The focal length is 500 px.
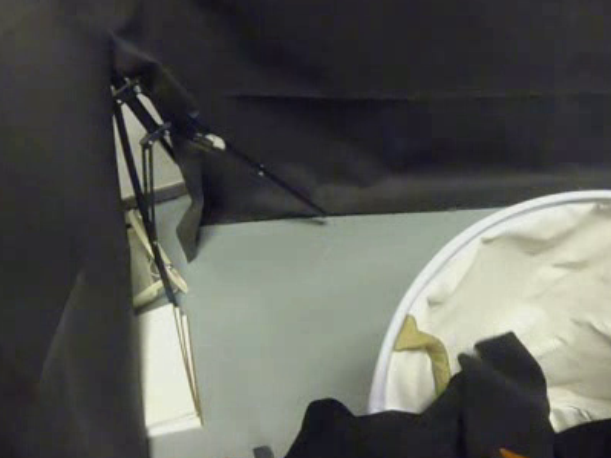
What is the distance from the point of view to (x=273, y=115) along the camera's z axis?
2.782 feet

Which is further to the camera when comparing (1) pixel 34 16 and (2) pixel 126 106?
(2) pixel 126 106

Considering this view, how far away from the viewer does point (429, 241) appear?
0.888 metres

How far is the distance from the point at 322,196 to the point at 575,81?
0.533m

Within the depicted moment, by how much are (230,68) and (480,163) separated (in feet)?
1.606

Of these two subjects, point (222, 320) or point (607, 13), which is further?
point (222, 320)

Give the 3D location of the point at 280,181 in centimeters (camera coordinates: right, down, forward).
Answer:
(-4.6, -9.9, 89.5)

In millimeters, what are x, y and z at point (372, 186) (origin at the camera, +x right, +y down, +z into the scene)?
(129, -95, 937)

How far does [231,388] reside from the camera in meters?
0.794

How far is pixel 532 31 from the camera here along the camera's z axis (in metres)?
0.649

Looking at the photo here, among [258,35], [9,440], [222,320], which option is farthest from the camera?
[222,320]

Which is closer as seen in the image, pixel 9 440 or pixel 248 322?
pixel 9 440

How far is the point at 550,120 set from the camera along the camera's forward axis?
2.494 ft

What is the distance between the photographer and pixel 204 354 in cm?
84.7

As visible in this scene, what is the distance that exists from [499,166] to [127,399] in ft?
2.710

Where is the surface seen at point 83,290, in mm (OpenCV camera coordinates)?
(-356, 106, 719)

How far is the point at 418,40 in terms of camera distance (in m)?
0.701

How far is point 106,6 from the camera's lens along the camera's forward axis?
0.650m

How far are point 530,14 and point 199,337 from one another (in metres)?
0.844

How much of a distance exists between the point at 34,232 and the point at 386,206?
2.088 ft

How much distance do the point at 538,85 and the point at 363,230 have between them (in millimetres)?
446

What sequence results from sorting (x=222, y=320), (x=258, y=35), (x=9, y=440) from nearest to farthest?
(x=9, y=440) < (x=258, y=35) < (x=222, y=320)

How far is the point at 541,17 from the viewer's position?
2.058ft
